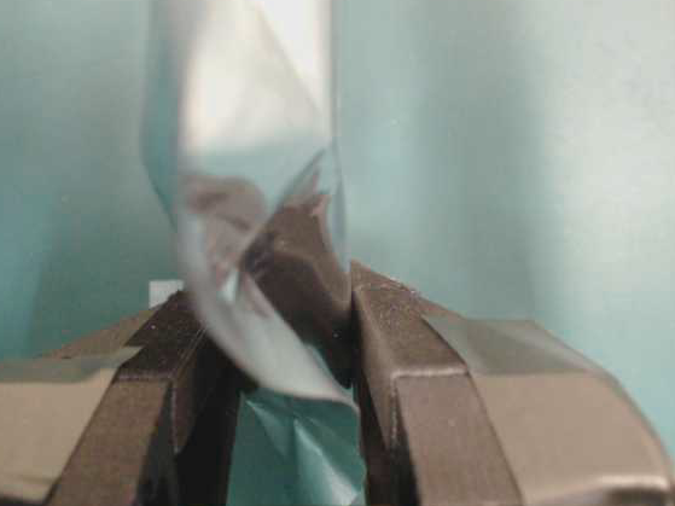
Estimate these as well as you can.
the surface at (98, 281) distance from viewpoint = 190 mm
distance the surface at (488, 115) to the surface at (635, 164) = 39 mm
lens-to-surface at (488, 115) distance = 205 mm
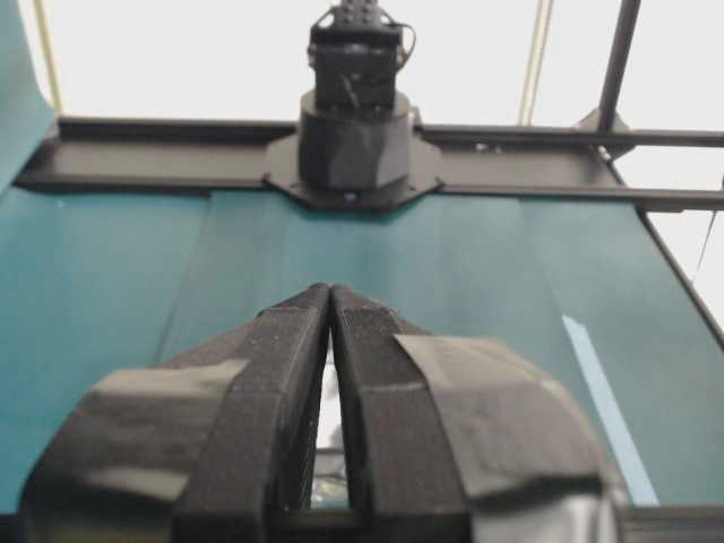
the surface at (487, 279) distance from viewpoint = 652 mm
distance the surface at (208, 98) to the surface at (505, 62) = 581 mm
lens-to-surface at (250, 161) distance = 884 mm
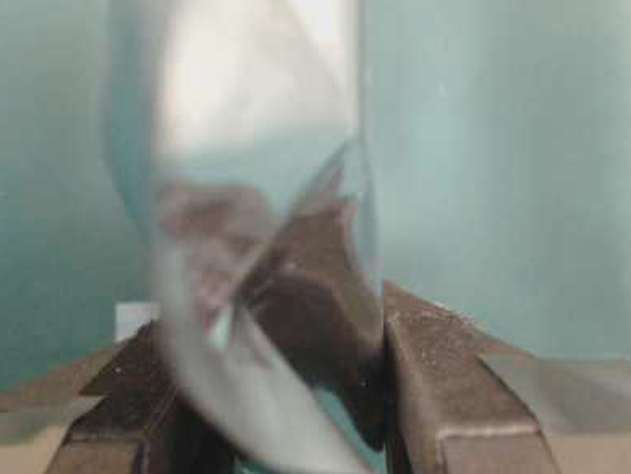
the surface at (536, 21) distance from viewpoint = 212 mm
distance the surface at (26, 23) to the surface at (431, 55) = 88 mm
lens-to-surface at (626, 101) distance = 201 mm
